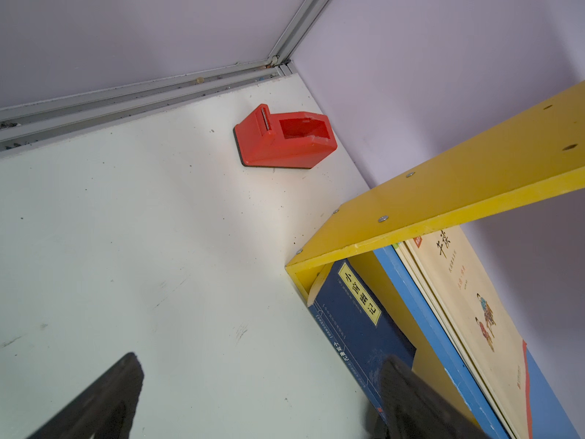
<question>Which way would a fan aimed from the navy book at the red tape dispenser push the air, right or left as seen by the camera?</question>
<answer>Left</answer>
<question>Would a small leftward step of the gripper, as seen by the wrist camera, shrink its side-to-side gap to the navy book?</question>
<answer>No</answer>
